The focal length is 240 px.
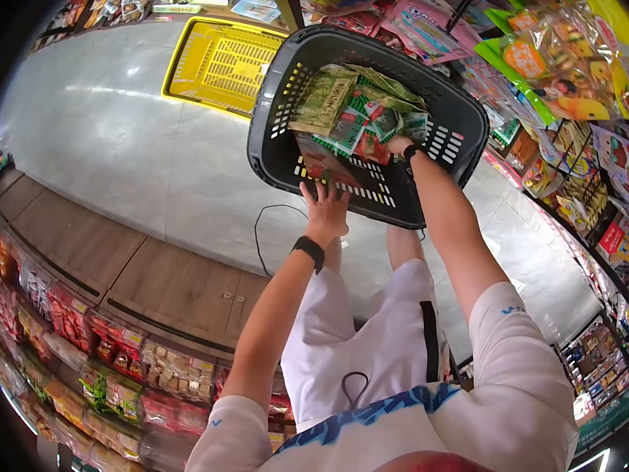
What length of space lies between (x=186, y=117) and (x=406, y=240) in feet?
3.193

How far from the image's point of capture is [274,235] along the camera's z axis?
104.5 centimetres

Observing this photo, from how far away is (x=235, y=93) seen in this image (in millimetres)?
748

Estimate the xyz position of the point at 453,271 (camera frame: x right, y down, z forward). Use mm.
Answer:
(172, 43, 264)

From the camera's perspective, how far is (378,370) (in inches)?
16.91

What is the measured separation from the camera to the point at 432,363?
41.8 cm

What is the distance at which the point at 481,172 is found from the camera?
95.8 cm

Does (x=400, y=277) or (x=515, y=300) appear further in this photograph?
(x=400, y=277)

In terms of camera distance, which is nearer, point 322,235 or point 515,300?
point 515,300

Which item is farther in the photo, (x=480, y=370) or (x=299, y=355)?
(x=299, y=355)

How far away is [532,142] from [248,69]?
45.79 inches

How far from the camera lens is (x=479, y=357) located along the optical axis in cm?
18.6

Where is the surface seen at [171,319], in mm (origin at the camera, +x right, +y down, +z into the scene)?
(-625, 342, 861)

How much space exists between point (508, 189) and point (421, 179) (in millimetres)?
1017

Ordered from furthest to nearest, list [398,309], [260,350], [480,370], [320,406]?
[398,309] > [320,406] > [260,350] > [480,370]

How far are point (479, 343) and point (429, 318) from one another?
0.959ft

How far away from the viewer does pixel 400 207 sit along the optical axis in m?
0.633

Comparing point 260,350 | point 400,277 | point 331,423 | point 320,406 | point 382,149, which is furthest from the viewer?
point 382,149

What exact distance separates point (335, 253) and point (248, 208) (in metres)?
0.509

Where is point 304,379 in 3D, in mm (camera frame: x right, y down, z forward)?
(-28, 287, 426)

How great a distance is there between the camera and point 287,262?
39.7 centimetres

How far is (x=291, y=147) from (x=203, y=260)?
0.871 m

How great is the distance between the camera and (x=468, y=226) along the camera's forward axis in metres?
0.281
